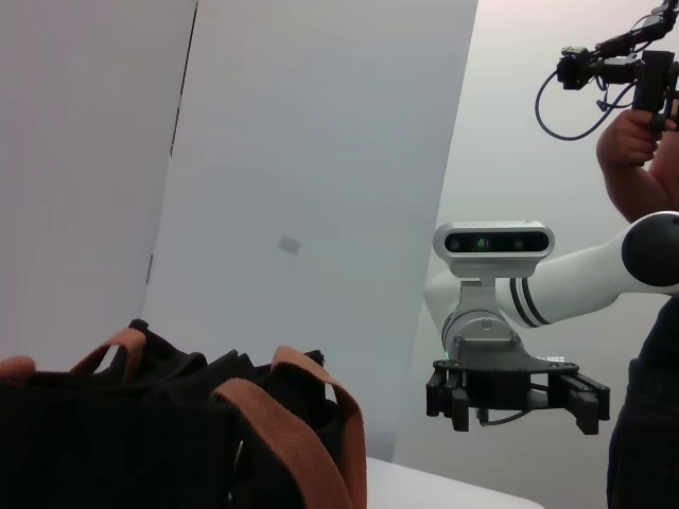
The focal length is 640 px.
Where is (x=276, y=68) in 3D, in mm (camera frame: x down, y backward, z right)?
(-277, -945, -82)

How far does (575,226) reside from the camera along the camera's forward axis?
5.467 feet

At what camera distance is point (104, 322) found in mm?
871

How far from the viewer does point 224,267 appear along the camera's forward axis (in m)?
0.948

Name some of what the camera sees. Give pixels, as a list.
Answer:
- bag (160,435)
- person (642,148)

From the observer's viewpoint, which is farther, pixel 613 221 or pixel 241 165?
pixel 613 221

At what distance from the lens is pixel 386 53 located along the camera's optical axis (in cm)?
92.5

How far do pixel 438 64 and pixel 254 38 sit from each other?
0.271 m

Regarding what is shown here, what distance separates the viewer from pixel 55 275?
0.745 meters

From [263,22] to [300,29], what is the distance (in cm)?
5.6

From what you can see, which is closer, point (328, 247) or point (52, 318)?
point (52, 318)

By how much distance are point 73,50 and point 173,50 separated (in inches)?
9.02

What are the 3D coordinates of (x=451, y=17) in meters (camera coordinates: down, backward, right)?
(-0.339, -0.916, 0.167)

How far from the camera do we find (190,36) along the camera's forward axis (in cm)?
95.7

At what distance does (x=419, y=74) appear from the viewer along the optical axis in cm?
91.9

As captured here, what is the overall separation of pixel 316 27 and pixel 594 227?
1032mm

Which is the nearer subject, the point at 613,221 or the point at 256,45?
the point at 256,45

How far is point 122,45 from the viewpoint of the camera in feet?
2.571
